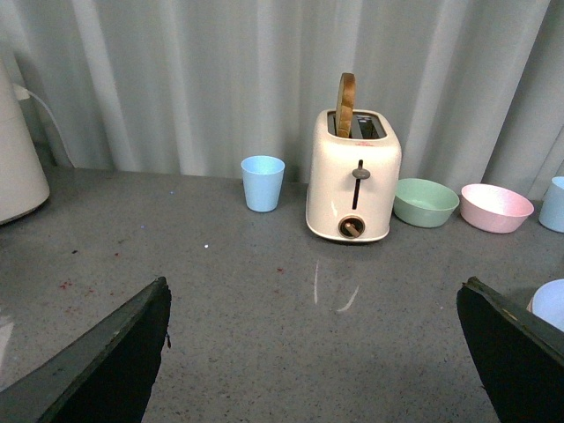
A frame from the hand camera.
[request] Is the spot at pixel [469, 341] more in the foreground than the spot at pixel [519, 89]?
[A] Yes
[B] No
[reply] [A]
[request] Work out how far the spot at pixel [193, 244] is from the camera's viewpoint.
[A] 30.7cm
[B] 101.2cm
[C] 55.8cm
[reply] [C]
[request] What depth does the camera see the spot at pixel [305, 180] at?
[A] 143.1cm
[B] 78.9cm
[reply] [B]
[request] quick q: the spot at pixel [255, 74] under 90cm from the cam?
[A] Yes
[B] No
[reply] [A]
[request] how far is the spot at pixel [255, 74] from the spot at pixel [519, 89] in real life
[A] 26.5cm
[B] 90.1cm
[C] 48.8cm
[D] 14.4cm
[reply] [C]
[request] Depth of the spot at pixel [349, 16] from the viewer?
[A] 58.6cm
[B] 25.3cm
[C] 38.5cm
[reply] [A]
